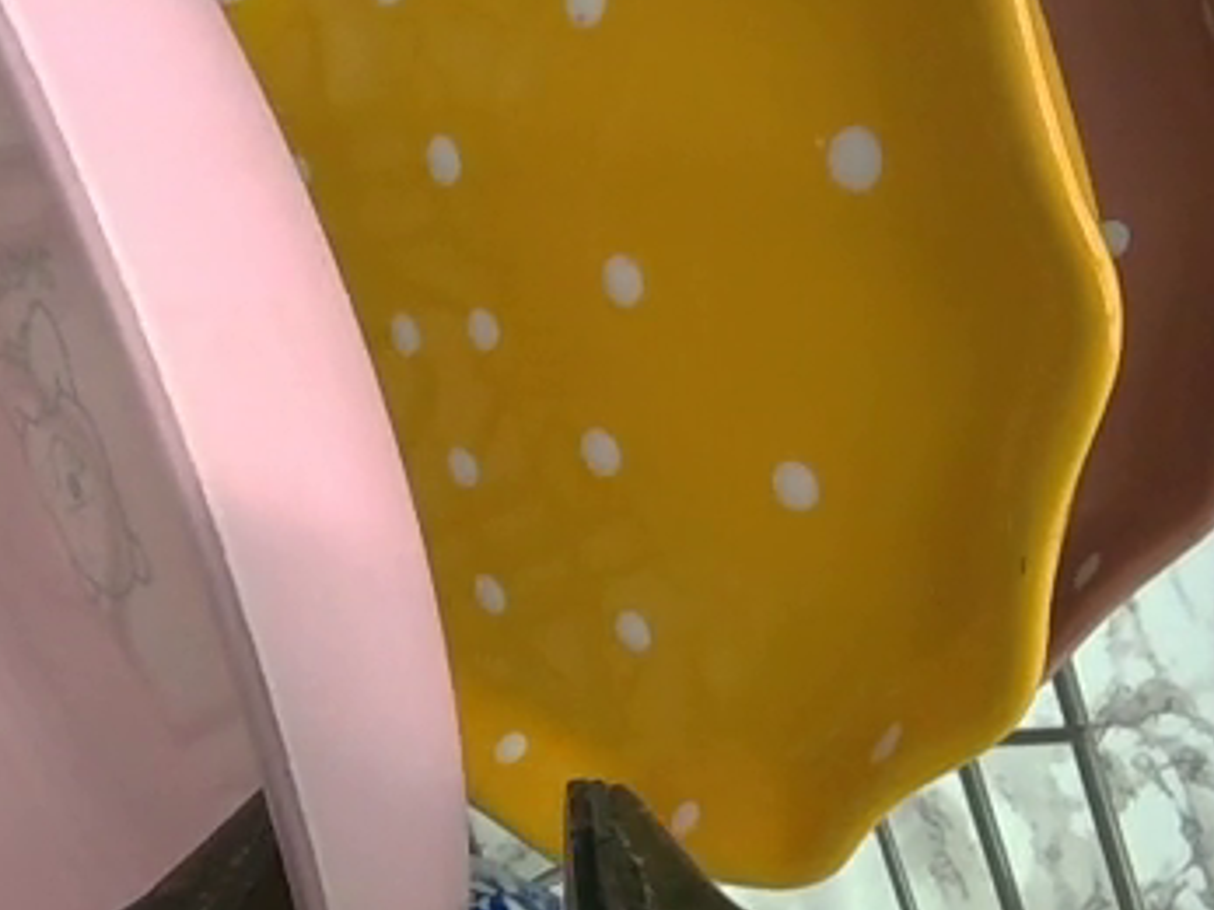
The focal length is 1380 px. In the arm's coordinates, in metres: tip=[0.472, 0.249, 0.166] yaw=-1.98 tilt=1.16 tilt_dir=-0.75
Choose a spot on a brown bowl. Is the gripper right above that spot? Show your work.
Brown bowl: at (1184, 106)
Where the gripper would land: (23, 858)
Offset right in the picture ≈ 0.102 m
Offset up in the picture ≈ 0.102 m
Picture right, in the arm's axes = (cos(yaw), sin(yaw)) = (cos(-1.98), sin(-1.98)) = (-0.398, -0.917)
Picture up, in the arm's axes = (-sin(yaw), cos(yaw)) = (0.917, -0.398)
Move = offset right × picture right + offset up × picture up = 0.102 × (-0.398, -0.917) + 0.102 × (0.917, -0.398) = (0.053, -0.134) m
Target = tip + move = (0.472, 0.249) + (0.053, -0.134) = (0.525, 0.115) m
Distance to move = √(0.053² + (-0.134)²) = 0.144 m
Lined up (within 0.02 m)? 0.144 ≥ 0.02, so no
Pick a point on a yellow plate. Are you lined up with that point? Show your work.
Yellow plate: at (666, 89)
Where the gripper would land: (23, 858)
Offset right in the picture ≈ 0.041 m
Offset up in the picture ≈ 0.105 m
Picture right, in the arm's axes = (cos(yaw), sin(yaw)) = (cos(-1.98), sin(-1.98)) = (-0.398, -0.917)
Picture up, in the arm's axes = (-sin(yaw), cos(yaw)) = (0.917, -0.398)
Move = offset right × picture right + offset up × picture up = 0.041 × (-0.398, -0.917) + 0.105 × (0.917, -0.398) = (0.080, -0.079) m
Target = tip + move = (0.472, 0.249) + (0.080, -0.079) = (0.552, 0.170) m
Distance to move = √(0.080² + (-0.079)²) = 0.112 m
Lined up (within 0.02 m)? 0.112 ≥ 0.02, so no
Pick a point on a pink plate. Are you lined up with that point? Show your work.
Pink plate: at (229, 579)
Where the gripper would land: (23, 858)
Offset right in the picture ≈ -0.050 m, ignoring height (the point only appears right of the landing spot because of the viewpoint)
Offset up in the picture ≈ 0.011 m
Picture right, in the arm's axes = (cos(yaw), sin(yaw)) = (cos(-1.98), sin(-1.98)) = (-0.398, -0.917)
Picture up, in the arm's axes = (-sin(yaw), cos(yaw)) = (0.917, -0.398)
Move = offset right × picture right + offset up × picture up = -0.050 × (-0.398, -0.917) + 0.011 × (0.917, -0.398) = (0.030, 0.041) m
Target = tip + move = (0.472, 0.249) + (0.030, 0.041) = (0.502, 0.290) m
Distance to move = √(0.030² + 0.041²) = 0.051 m
Lined up (within 0.02 m)? 0.051 ≥ 0.02, so no
